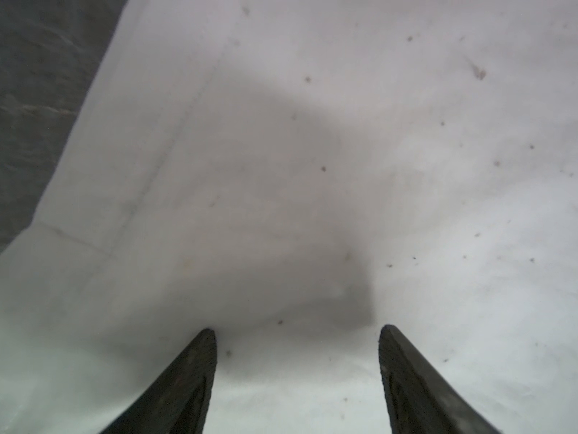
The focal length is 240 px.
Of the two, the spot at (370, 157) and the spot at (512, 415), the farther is the spot at (512, 415).
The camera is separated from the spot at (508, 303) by eleven centimetres.
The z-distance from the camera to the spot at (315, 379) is eleven centimetres.
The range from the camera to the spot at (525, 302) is eleven centimetres.
